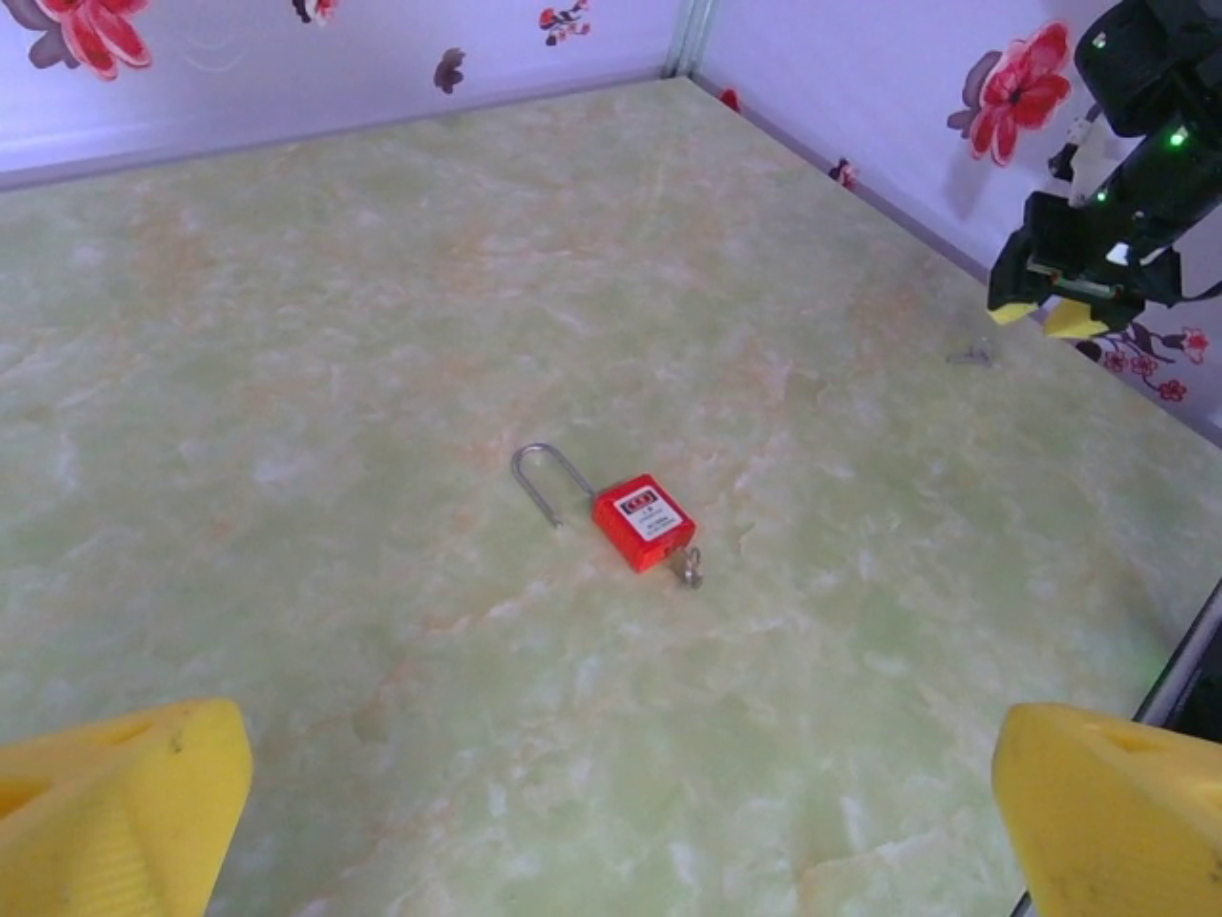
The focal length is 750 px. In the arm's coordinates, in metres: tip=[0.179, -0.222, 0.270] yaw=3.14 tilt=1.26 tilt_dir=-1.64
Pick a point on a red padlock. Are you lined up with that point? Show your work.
Red padlock: at (644, 522)
Going straight down, the gripper lands: below the picture
Offset right in the picture ≈ 0.063 m
Offset up in the picture ≈ 0.210 m
Picture right, in the arm's axes = (cos(yaw), sin(yaw)) = (cos(3.14), sin(3.14)) = (-1.000, 0.002)
Picture up, in the arm's axes = (-sin(yaw), cos(yaw)) = (-0.002, -1.000)
Move = offset right × picture right + offset up × picture up = 0.063 × (-1.000, 0.002) + 0.210 × (-0.002, -1.000) = (-0.063, -0.210) m
Goal = tip + move = (0.179, -0.222) + (-0.063, -0.210) = (0.116, -0.432) m
Distance to move = √((-0.063)² + (-0.210)²) = 0.219 m
Lined up (within 0.02 m)? 0.219 ≥ 0.02, so no
